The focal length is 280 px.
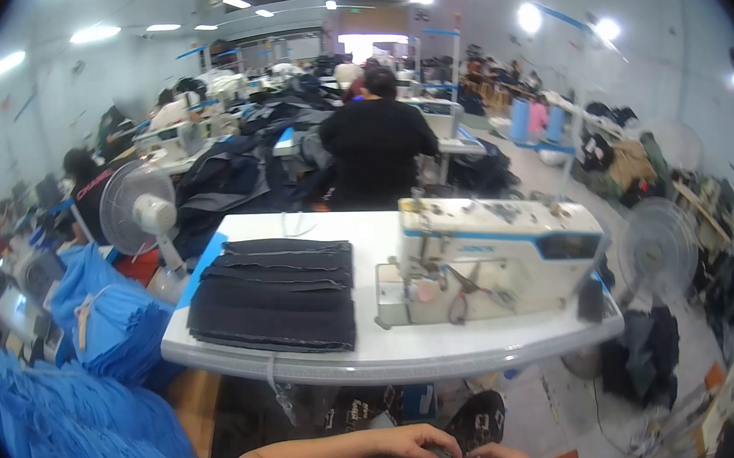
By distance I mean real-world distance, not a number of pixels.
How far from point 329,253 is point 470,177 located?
1895mm

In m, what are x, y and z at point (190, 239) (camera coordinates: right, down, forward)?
(-0.720, 0.038, 0.954)

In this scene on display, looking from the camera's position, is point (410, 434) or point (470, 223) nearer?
point (410, 434)

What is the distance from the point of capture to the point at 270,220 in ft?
2.692

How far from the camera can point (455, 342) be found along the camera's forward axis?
0.497 meters

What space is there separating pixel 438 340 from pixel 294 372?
0.291 m

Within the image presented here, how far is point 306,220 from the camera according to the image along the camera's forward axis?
2.722ft

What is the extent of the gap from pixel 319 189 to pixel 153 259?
2.993 ft

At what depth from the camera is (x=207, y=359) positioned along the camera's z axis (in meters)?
0.451

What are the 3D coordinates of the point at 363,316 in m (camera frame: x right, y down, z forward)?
(-0.008, 0.184, 0.559)

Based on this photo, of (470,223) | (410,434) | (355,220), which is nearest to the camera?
(410,434)

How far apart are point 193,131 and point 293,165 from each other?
661mm

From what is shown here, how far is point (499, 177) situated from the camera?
2.127 meters

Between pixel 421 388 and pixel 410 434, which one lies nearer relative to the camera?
pixel 410 434

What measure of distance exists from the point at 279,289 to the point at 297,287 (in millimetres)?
38

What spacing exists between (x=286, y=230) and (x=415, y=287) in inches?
16.22

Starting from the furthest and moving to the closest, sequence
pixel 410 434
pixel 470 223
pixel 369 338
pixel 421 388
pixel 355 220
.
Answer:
1. pixel 421 388
2. pixel 355 220
3. pixel 369 338
4. pixel 470 223
5. pixel 410 434

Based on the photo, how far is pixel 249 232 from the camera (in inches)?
30.39

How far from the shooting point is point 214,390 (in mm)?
593

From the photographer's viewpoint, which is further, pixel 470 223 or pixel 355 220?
pixel 355 220

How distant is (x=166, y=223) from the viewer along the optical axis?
0.719 meters

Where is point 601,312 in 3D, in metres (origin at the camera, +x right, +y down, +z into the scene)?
(0.593, 0.206, 0.479)

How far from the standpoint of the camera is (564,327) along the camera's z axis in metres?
0.498
